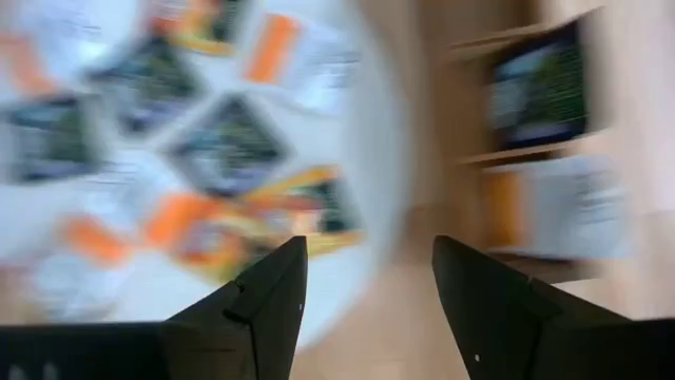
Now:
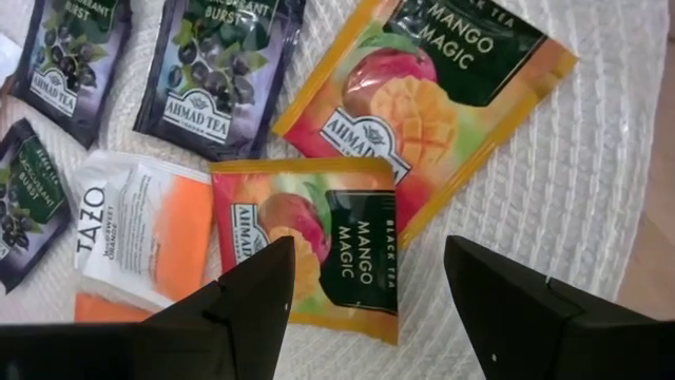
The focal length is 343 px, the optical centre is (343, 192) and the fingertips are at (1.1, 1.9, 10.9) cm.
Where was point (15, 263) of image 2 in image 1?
[43, 168]
